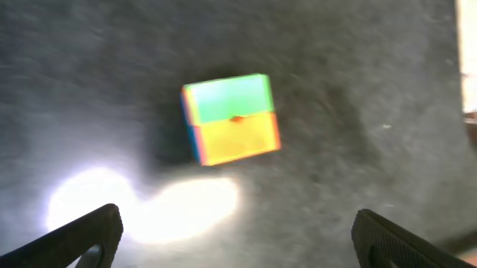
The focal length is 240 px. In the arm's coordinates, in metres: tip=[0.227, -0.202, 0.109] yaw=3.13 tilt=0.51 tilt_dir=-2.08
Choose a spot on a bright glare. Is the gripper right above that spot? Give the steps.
Bright glare: pixel (141, 208)
Where the gripper would land: (206, 166)
Gap right in the image: about -0.050 m
Gap up in the image: about -0.033 m
Image right, in the arm's axes = (cos(yaw), sin(yaw)) = (cos(3.13), sin(3.13)) = (-1.000, 0.012)
Image up, in the arm's axes = (-sin(yaw), cos(yaw)) = (-0.012, -1.000)
Move = gap right * image right + gap up * image up = -0.050 * (-1.000, 0.012) + (-0.033) * (-0.012, -1.000) = (0.050, 0.032) m
New position = tip + move = (0.227, -0.202) + (0.050, 0.032) = (0.277, -0.170) m
Distance to move = sqrt(0.050^2 + 0.032^2) = 0.059 m
Lined up (within 0.02 m)? 0.059 >= 0.02, so no
